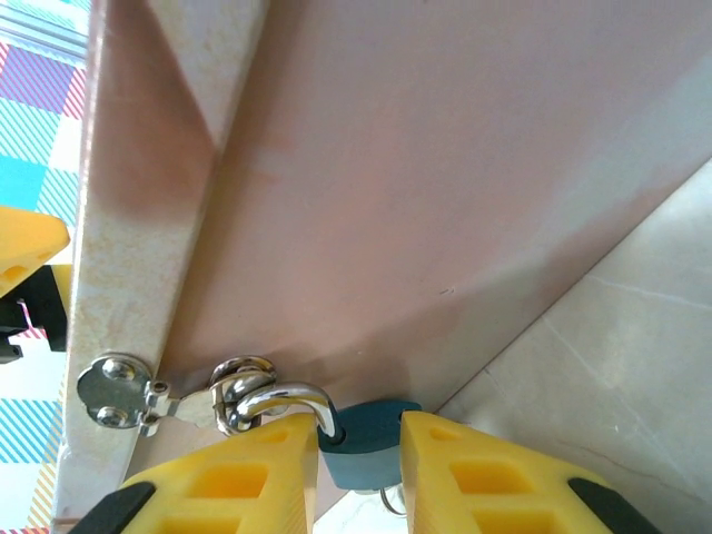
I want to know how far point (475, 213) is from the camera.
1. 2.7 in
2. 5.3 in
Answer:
1
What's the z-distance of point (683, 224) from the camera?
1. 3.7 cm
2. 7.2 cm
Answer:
2
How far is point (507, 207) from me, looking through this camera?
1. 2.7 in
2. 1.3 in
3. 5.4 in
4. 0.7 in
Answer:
1
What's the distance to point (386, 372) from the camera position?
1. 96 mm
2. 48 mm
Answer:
1
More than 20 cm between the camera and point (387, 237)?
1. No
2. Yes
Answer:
1
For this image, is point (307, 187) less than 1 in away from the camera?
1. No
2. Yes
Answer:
1
